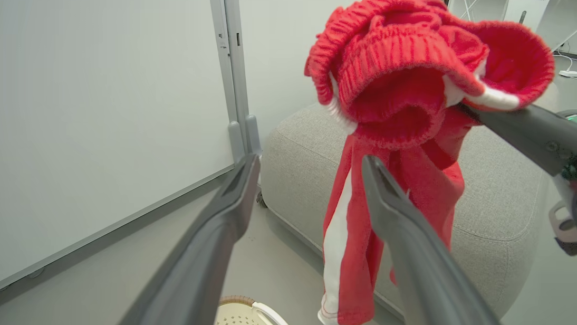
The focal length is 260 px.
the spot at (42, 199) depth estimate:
57.0 cm.
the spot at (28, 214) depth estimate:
56.4 cm.
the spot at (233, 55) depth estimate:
74.6 cm.
